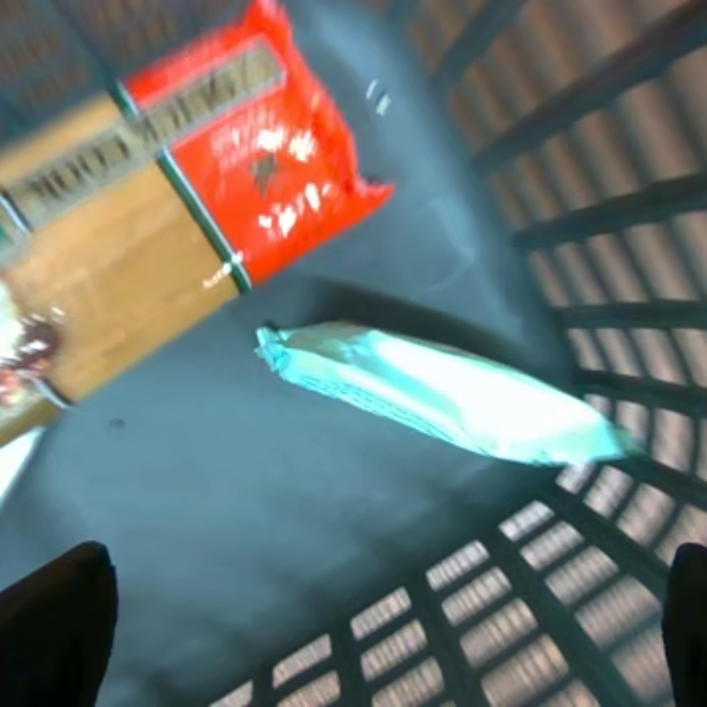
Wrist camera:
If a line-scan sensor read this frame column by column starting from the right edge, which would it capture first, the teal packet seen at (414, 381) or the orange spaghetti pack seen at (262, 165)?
the teal packet

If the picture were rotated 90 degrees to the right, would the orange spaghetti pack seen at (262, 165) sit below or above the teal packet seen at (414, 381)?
above

